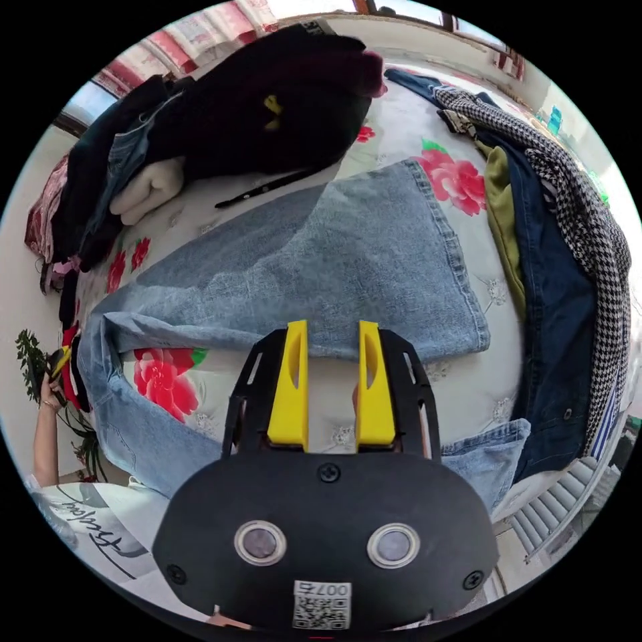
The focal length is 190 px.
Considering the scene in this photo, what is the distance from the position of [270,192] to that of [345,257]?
0.473 ft

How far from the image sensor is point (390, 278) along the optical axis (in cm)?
15.8

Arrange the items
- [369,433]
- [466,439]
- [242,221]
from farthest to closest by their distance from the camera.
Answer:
[242,221], [466,439], [369,433]

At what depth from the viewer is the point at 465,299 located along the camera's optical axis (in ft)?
0.489

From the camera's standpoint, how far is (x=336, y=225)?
0.562 ft

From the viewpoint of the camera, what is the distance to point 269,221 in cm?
18.7

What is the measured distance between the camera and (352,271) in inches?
6.47

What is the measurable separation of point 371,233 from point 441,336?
0.117 m

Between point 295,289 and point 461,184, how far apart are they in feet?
0.838

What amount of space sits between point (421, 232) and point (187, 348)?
0.300 meters

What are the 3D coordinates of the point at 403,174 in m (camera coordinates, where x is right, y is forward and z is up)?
(0.098, 0.171, 0.186)

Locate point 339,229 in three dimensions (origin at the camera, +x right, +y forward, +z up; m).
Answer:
(0.016, 0.170, 0.096)

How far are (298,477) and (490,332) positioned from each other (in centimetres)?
21.0

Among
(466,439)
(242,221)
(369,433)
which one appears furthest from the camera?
(242,221)

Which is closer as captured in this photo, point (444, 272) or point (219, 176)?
point (444, 272)

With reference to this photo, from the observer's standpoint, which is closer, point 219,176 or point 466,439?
point 466,439

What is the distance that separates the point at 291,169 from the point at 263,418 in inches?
10.88

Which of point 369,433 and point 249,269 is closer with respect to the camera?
point 369,433

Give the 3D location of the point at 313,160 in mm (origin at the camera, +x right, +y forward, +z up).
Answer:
(-12, 181, 208)

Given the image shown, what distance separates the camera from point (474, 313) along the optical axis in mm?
144

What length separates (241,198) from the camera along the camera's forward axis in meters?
0.202

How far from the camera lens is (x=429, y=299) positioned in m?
0.153

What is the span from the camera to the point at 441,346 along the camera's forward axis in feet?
0.471
